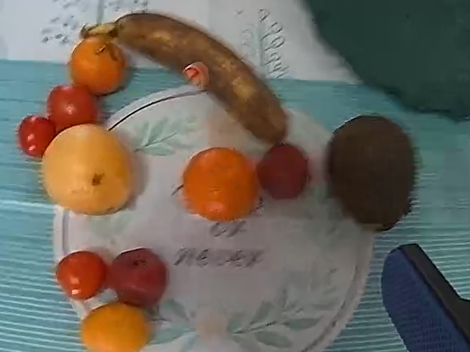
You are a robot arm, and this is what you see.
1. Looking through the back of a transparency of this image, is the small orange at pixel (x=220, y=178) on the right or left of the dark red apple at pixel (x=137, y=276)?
left
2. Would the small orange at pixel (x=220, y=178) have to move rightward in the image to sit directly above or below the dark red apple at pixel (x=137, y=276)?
no
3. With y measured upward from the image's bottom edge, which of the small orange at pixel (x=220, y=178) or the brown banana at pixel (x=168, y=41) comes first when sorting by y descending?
the brown banana
